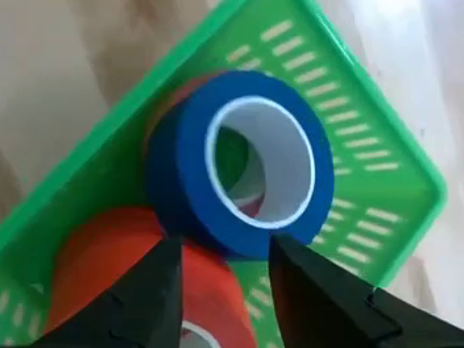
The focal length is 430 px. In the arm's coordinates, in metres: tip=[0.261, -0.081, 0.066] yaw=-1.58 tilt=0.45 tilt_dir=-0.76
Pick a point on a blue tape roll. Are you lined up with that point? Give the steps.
Blue tape roll: at (179, 165)
Where the gripper would land: (202, 243)
Offset right in the picture ≈ -0.007 m
Offset up in the picture ≈ 0.024 m
Picture right, in the arm's axes = (cos(yaw), sin(yaw)) = (cos(-1.58), sin(-1.58)) = (-0.009, -1.000)
Picture up, in the arm's axes = (-sin(yaw), cos(yaw)) = (1.000, -0.009)
Move = offset right · picture right + offset up · picture up = -0.007 · (-0.009, -1.000) + 0.024 · (1.000, -0.009) = (0.024, 0.007) m
New position = tip + move = (0.261, -0.081) + (0.024, 0.007) = (0.285, -0.074) m
Length of the move = √(0.024² + 0.007²) = 0.025 m
Lined up (within 0.02 m)? 0.025 ≥ 0.02, so no
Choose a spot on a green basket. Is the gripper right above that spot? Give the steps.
Green basket: at (378, 181)
Where the gripper would land: (202, 243)
Offset right in the picture ≈ 0.101 m
Offset up in the picture ≈ 0.018 m
Picture right, in the arm's axes = (cos(yaw), sin(yaw)) = (cos(-1.58), sin(-1.58)) = (-0.009, -1.000)
Picture up, in the arm's axes = (-sin(yaw), cos(yaw)) = (1.000, -0.009)
Move = offset right · picture right + offset up · picture up = 0.101 · (-0.009, -1.000) + 0.018 · (1.000, -0.009) = (0.017, -0.101) m
New position = tip + move = (0.261, -0.081) + (0.017, -0.101) = (0.278, -0.182) m
Length of the move = √(0.017² + (-0.101)²) = 0.102 m
Lined up (within 0.02 m)? 0.102 ≥ 0.02, so no
